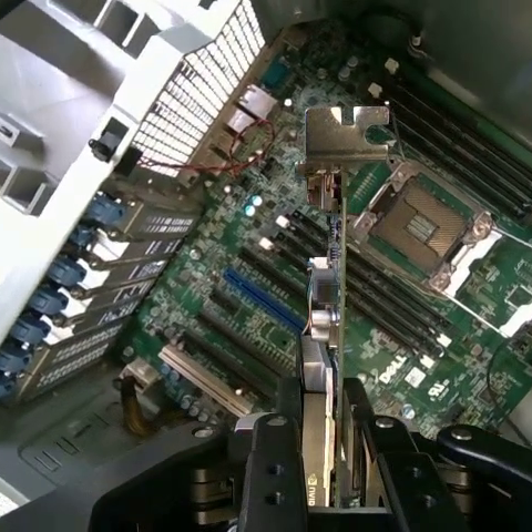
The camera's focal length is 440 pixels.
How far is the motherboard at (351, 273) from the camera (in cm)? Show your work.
True size ≈ 29.7 cm
Opposite edges: (202, 168), (523, 395)
Size in the image = √((523 − 202)² + (395 − 168)²) = 393 px
Distance = focal length × true size ÷ size in the image = 440 × 29.7 ÷ 393 = 33.3 cm
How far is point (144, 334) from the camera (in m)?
0.36
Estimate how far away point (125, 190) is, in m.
0.24
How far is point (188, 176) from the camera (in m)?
0.32
